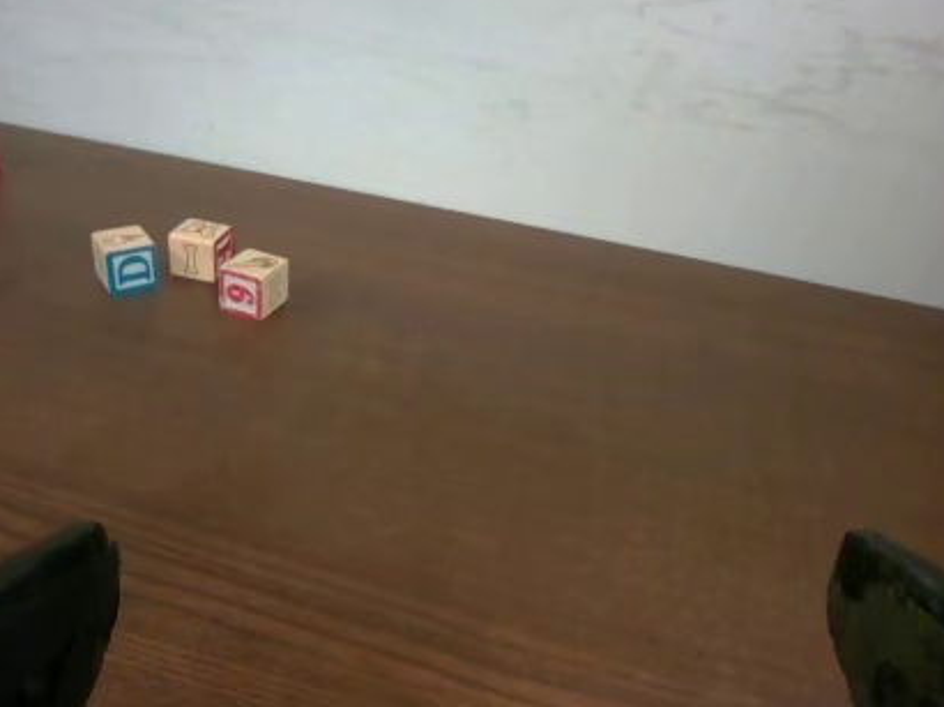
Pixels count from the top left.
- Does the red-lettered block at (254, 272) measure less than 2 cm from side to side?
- No.
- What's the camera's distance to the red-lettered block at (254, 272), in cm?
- Roughly 44.7 cm.
